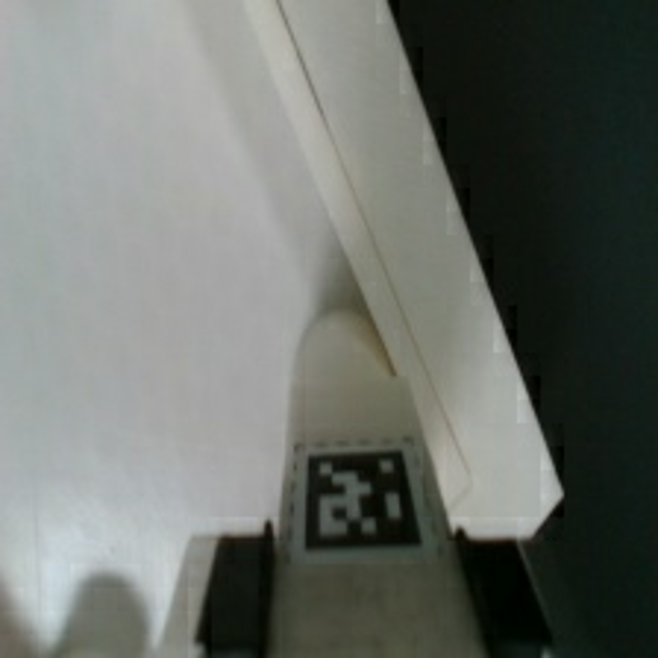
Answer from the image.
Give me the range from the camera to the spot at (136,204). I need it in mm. 137
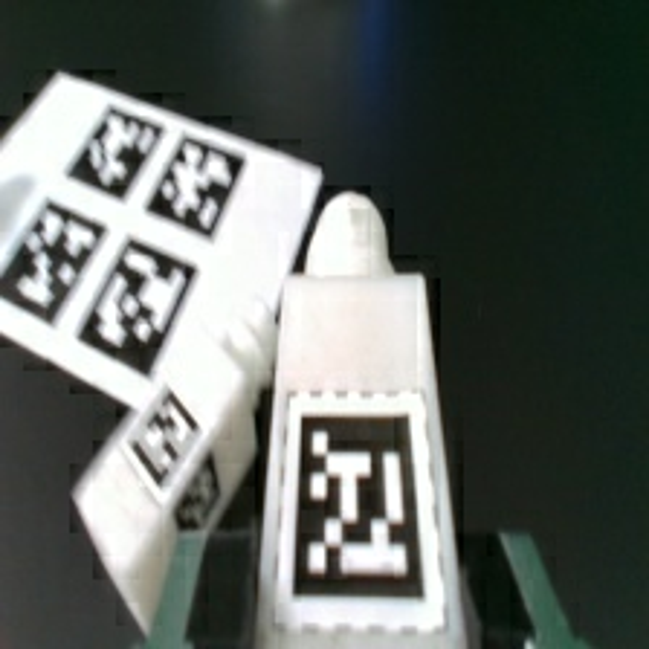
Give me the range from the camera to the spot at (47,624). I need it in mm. 158
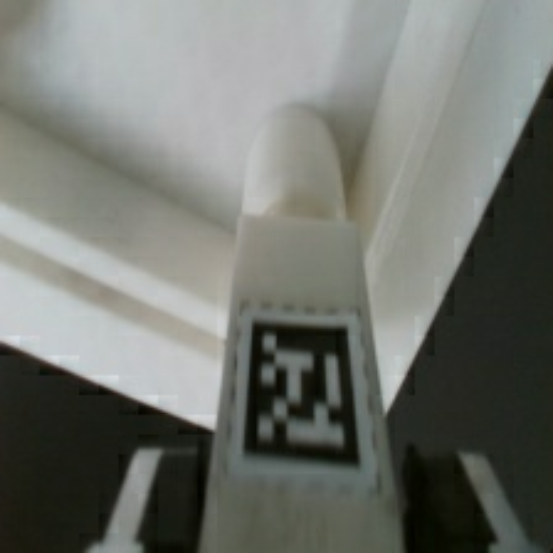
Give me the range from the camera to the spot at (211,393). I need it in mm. 133
